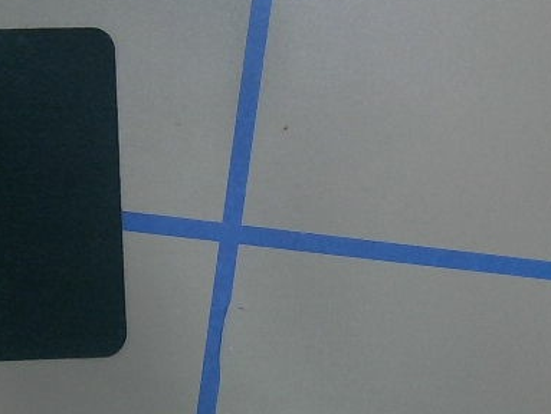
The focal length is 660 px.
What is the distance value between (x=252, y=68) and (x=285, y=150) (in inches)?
1.74

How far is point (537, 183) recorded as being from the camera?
36.3cm

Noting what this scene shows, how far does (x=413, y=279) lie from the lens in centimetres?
35.6

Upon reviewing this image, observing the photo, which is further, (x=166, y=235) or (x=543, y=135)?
(x=543, y=135)

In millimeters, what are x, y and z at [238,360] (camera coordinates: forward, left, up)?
(344, 20, -80)

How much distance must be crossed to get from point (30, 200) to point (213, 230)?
0.303 ft

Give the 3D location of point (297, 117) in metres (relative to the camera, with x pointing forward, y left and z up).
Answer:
(0.340, -0.011, 0.046)

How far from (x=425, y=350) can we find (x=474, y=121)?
0.404 feet

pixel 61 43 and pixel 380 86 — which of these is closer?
pixel 61 43

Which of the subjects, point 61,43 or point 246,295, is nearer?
point 61,43

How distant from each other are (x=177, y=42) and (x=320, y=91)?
76 mm

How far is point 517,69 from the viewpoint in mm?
357

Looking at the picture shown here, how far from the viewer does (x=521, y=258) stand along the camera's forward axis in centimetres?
36.4

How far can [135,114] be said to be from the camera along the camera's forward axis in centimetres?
32.8

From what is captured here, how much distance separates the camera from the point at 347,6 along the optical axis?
34.1 centimetres

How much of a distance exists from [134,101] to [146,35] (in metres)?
0.033

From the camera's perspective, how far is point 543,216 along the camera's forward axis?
365 millimetres

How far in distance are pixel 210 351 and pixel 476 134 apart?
7.03 inches

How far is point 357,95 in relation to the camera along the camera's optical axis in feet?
1.130

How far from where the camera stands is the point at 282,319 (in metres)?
0.346

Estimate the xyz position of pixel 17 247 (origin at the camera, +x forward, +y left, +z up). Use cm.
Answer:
(32.1, 12.8, -2.0)
